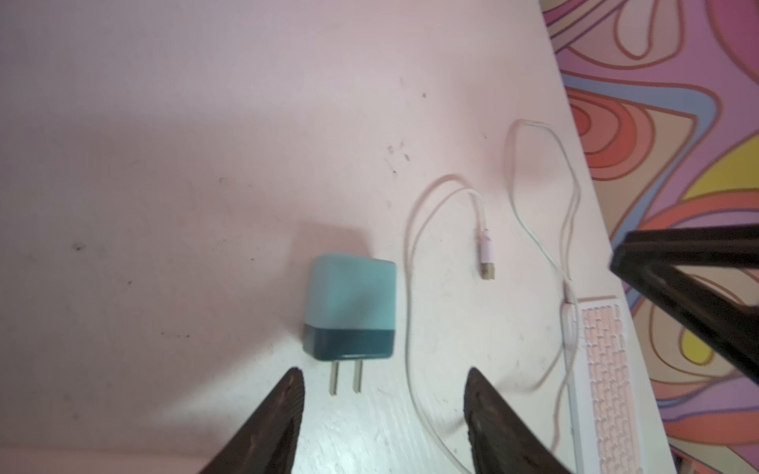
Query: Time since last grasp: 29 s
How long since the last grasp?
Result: 29 seconds
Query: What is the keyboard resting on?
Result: The keyboard is on the pale, flat surface.
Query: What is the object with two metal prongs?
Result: It looks like a power plug or charger.
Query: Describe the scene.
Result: A pale surface holds a blue-green block-shaped plug, thin white cables and part of a keyboard. A swirling, multicoloured pattern fills the right side. Dark gripper parts show at the bottom and right edges.
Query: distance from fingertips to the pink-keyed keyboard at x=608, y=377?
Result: 13.0 inches
